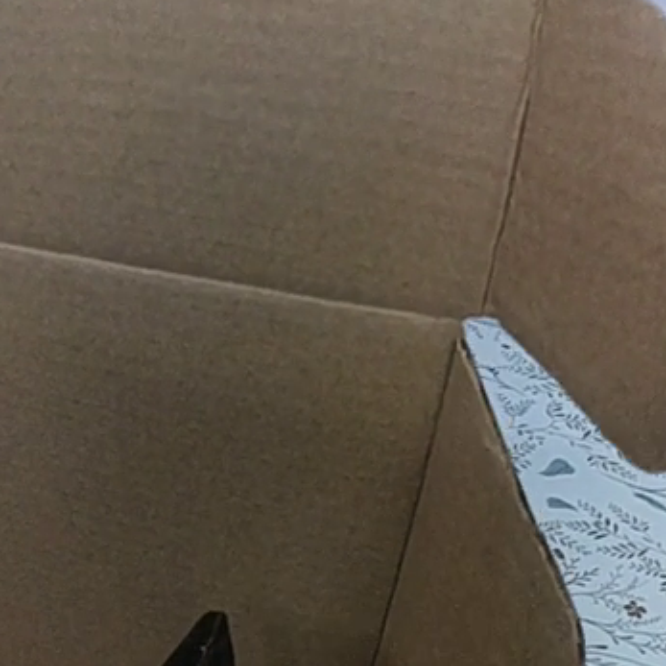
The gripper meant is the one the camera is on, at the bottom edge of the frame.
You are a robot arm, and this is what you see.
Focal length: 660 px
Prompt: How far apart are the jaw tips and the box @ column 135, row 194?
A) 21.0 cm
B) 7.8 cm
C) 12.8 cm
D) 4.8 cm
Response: B) 7.8 cm

